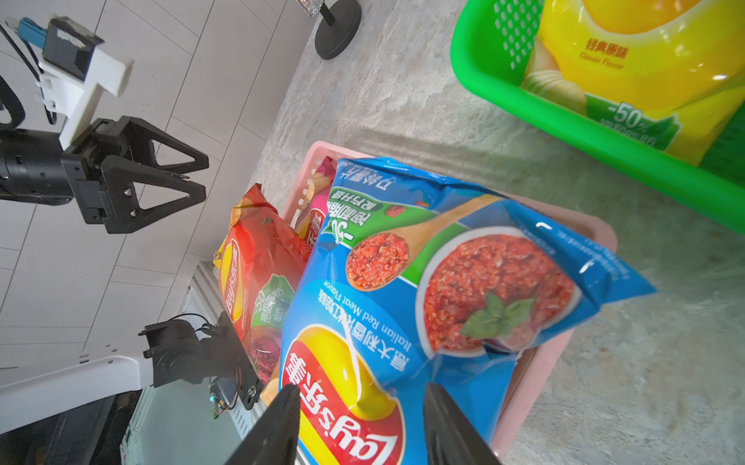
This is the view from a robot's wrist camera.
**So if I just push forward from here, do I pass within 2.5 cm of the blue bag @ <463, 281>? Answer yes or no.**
no

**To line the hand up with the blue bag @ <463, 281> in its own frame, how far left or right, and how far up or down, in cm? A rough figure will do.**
4 to the right, 2 up

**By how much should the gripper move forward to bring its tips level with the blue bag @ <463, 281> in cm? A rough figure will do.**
3

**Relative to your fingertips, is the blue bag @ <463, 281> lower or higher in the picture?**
higher

